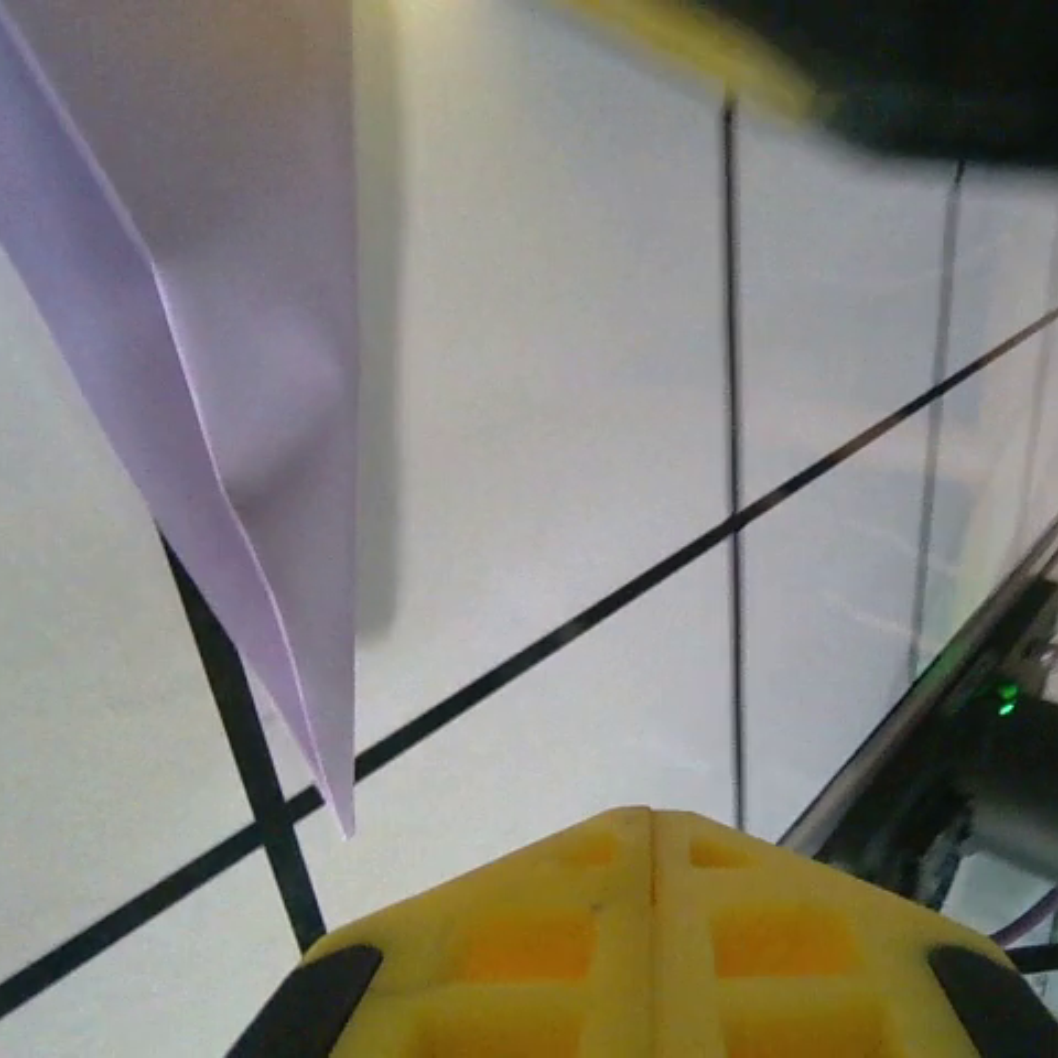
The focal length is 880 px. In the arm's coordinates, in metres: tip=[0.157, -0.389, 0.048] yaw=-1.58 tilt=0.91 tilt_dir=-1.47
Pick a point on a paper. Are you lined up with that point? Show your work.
Paper: pixel (153, 153)
Where the gripper would land, going straight down: (397, 717)
Error right in the picture: about -0.019 m
Error up in the picture: about 0.070 m
Picture right, in the arm's axes = (cos(yaw), sin(yaw)) = (cos(-1.58), sin(-1.58)) = (-0.009, -1.000)
Picture up, in the arm's axes = (-sin(yaw), cos(yaw)) = (1.000, -0.009)
Move = error right * picture right + error up * picture up = -0.019 * (-0.009, -1.000) + 0.070 * (1.000, -0.009) = (0.070, 0.018) m
Goal = tip + move = (0.157, -0.389) + (0.070, 0.018) = (0.227, -0.371) m
Length of the move = sqrt(0.070^2 + 0.018^2) = 0.072 m
Lined up (within 0.02 m)? 0.072 >= 0.02, so no
